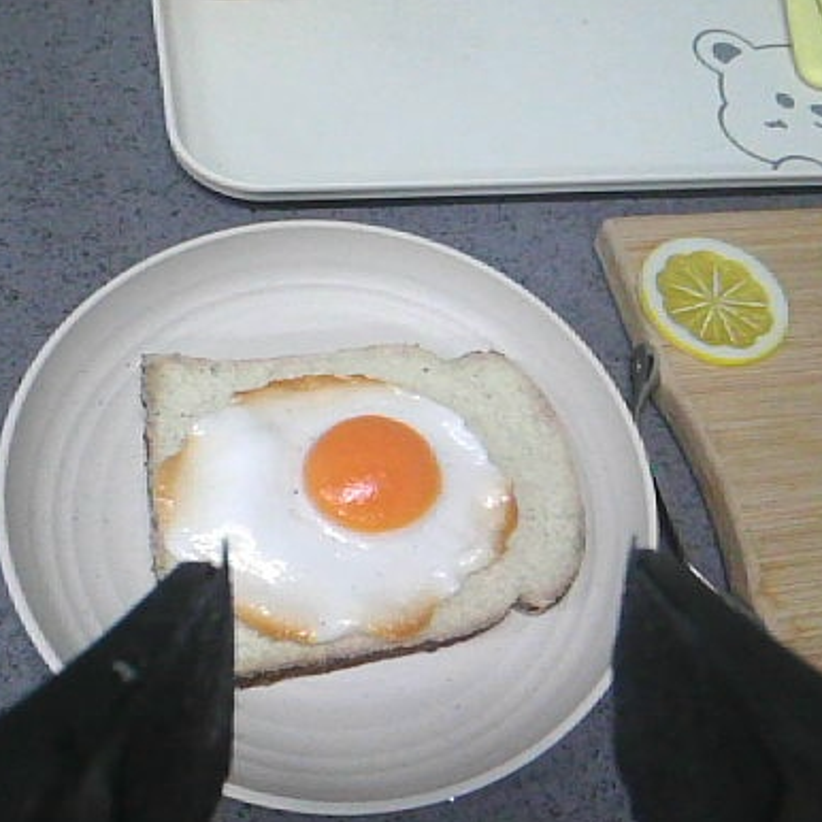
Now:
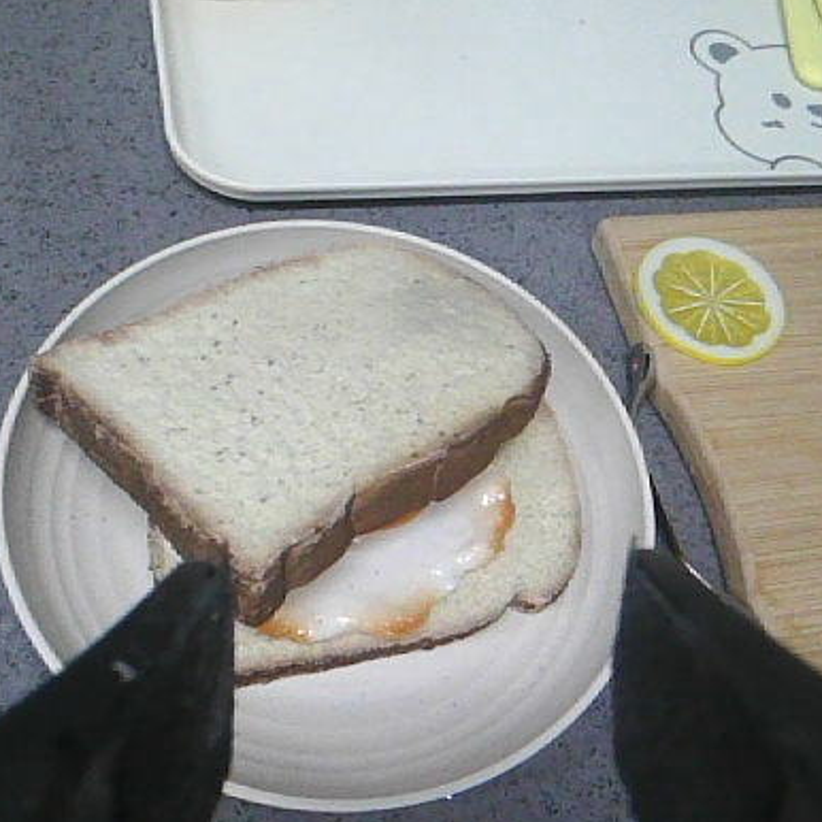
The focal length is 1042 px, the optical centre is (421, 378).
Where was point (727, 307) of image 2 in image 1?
[730, 308]
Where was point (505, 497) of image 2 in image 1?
[509, 499]
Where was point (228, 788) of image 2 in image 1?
[230, 790]
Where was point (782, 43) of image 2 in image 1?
[785, 43]
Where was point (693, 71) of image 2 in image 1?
[695, 70]
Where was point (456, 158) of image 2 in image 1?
[459, 158]
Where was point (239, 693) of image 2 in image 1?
[241, 694]
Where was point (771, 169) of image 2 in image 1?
[774, 169]
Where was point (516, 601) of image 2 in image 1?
[519, 603]
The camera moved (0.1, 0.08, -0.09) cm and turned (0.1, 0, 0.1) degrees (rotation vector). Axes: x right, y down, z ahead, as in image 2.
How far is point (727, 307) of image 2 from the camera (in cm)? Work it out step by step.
Match in image 1: (730, 308)
Lens distortion: small
Without the rotation = (730, 308) rotated by (-0.1, 0, -0.1) degrees = (730, 309)
Parallax in x = 730 - 727 = 3 px, too small to triangulate
Depth by eye: about 39.6 cm
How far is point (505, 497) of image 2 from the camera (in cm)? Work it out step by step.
Match in image 1: (509, 499)
Lens distortion: small
Without the rotation = (509, 499) rotated by (-0.1, 0, -0.1) degrees = (509, 501)
Parallax in x = 509 - 505 = 4 px, too small to triangulate
Depth by eye: about 32.7 cm
